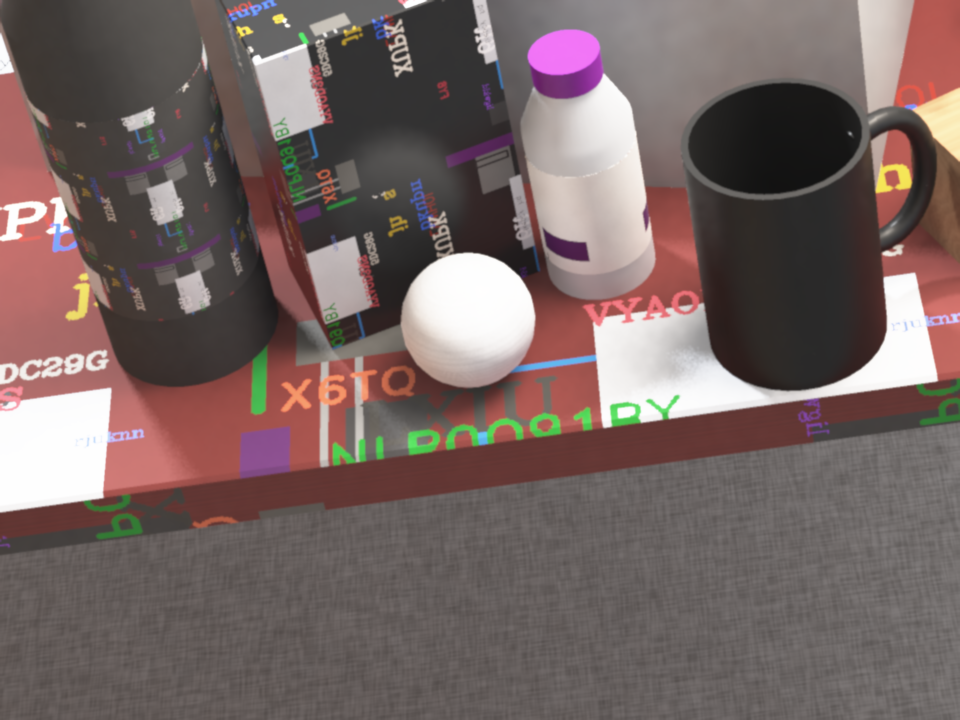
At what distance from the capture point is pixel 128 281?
124.9 centimetres

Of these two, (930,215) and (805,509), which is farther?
(805,509)

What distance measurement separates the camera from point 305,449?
4.094ft

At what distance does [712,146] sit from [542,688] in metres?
1.076

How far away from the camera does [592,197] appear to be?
4.088ft

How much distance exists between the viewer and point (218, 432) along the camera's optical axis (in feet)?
4.148

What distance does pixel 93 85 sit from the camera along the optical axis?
46.24 inches

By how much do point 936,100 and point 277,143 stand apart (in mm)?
281

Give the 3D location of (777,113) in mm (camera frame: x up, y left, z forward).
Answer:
(102, -123, 1217)

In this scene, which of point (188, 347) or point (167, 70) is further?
point (188, 347)

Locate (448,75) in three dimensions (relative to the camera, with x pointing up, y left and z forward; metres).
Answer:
(0.118, 0.013, 1.220)

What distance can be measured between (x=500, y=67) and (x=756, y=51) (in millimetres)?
117

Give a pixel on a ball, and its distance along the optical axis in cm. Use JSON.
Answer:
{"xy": [468, 320], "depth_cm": 121.9}

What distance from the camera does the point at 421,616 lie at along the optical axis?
230.9 centimetres

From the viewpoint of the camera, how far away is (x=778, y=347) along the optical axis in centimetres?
120.9

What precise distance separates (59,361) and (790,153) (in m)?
0.340

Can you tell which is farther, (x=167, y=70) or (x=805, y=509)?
(x=805, y=509)

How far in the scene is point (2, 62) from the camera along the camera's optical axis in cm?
148.8
